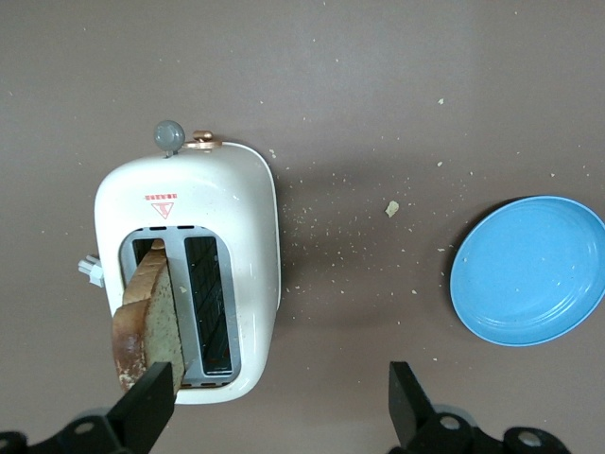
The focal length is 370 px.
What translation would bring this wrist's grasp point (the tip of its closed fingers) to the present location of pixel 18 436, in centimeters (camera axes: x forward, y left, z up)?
(-6.5, 6.7, 0.7)

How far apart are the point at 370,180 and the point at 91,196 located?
1.097 ft

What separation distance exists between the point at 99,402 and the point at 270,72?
51.2cm

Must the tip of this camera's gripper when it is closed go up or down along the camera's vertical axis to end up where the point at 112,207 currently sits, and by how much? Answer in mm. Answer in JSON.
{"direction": "up", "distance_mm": 80}

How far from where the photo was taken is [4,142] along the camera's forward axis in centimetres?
42.0

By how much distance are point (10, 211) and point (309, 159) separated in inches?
14.56

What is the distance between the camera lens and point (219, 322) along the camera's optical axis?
0.351m

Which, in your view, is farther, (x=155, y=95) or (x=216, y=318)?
(x=155, y=95)

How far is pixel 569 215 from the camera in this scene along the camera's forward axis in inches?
17.01

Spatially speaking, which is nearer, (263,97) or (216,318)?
(216,318)

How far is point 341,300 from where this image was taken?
1.566ft

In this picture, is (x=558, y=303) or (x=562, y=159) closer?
(x=562, y=159)

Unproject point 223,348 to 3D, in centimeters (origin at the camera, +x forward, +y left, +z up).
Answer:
(33.8, 7.6, -10.8)

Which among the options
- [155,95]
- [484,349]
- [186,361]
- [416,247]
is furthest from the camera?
[484,349]

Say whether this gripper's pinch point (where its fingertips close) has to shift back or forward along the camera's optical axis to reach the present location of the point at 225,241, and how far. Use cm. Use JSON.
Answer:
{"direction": "forward", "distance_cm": 11.9}

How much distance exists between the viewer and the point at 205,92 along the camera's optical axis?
0.404 meters

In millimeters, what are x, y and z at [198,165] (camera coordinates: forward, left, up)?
(277, 81, 49)

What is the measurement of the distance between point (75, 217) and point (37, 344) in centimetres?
20.0

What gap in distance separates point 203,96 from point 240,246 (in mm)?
210

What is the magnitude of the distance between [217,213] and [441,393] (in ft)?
1.423

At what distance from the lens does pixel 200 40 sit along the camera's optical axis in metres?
0.389

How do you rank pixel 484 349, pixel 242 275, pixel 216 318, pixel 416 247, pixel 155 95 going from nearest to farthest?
1. pixel 242 275
2. pixel 216 318
3. pixel 155 95
4. pixel 416 247
5. pixel 484 349

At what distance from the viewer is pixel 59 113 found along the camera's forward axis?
41.0 centimetres

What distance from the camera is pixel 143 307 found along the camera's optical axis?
0.244 metres

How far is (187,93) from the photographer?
40.4cm

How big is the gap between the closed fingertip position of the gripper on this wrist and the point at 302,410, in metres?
0.415

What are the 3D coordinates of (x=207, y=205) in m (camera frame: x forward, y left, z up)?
(0.275, 0.074, 0.019)
